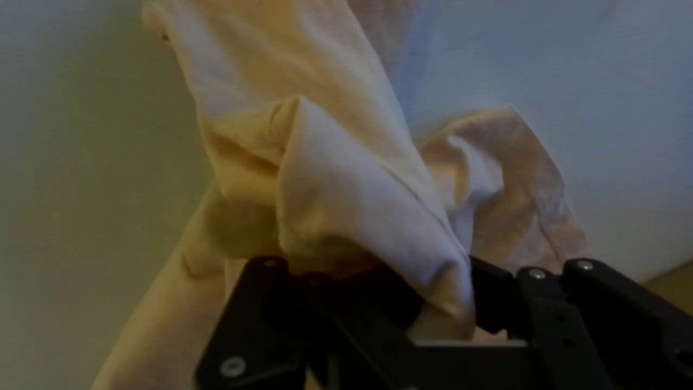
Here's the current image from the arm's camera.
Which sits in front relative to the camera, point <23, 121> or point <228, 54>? point <228, 54>
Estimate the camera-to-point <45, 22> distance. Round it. ~17 centimetres
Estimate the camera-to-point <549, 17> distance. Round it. ~18 centimetres
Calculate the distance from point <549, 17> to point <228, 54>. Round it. ~14 centimetres
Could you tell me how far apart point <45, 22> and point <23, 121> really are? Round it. ~5 centimetres
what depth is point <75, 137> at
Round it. ~19 centimetres
